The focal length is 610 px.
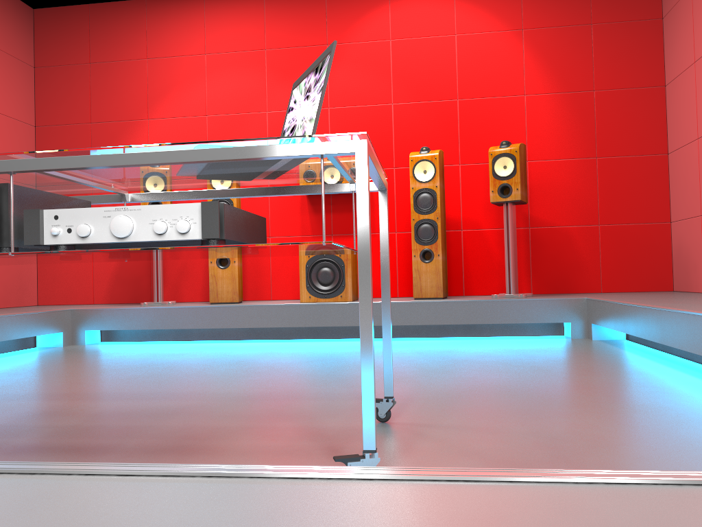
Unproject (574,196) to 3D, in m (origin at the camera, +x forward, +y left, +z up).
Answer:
(4.51, -1.66, 0.50)

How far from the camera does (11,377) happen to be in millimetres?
2768

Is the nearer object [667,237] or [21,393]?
[21,393]

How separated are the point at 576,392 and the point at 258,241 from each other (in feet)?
4.06

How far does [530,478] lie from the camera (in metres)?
0.45

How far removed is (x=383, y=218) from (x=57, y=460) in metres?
1.01

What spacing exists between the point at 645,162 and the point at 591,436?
3.53 meters

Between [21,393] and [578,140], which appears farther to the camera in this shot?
[578,140]

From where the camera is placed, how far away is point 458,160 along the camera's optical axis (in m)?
4.63

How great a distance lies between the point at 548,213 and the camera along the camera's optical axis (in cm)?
454

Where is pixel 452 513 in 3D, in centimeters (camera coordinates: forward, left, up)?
(40, -7, -16)

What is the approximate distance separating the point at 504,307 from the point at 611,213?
52.8 inches

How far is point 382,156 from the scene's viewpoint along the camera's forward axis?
4710 millimetres

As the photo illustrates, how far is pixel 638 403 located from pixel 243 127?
3.79m

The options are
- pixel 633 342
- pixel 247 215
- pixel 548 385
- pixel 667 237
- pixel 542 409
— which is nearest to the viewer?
pixel 247 215

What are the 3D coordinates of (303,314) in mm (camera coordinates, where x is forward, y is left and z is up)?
(3962, 311, -333)

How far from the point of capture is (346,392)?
2.16 m

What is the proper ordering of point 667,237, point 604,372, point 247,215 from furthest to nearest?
point 667,237
point 604,372
point 247,215

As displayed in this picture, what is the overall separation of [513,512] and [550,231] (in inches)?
172

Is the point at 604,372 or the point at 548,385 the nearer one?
the point at 548,385

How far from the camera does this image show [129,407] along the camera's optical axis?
79.3 inches

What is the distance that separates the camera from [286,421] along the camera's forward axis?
68.8 inches

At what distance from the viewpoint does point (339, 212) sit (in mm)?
4748
